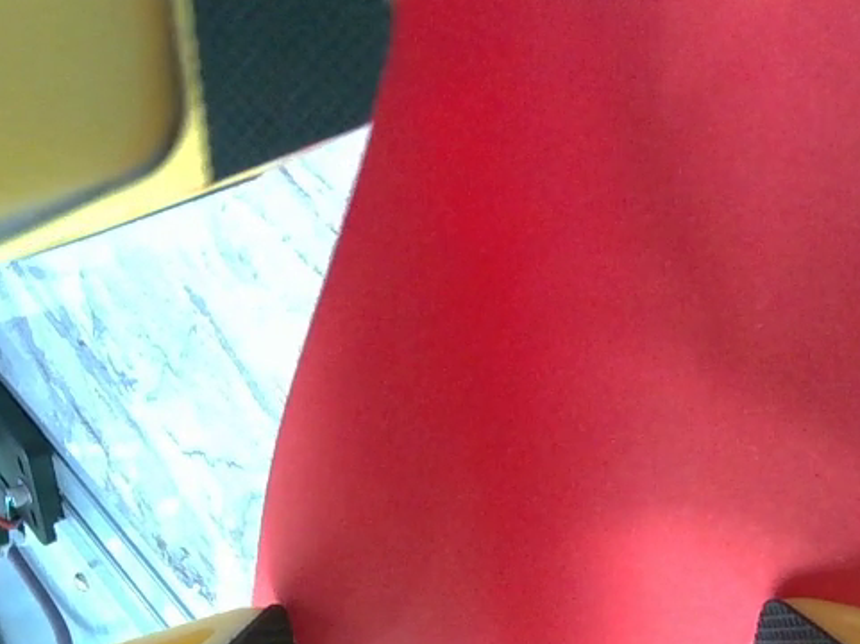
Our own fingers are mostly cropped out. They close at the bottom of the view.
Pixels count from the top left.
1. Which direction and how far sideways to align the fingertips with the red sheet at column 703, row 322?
2.1 cm right
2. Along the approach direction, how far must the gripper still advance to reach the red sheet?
0.9 cm
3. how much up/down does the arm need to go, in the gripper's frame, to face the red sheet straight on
4.1 cm up
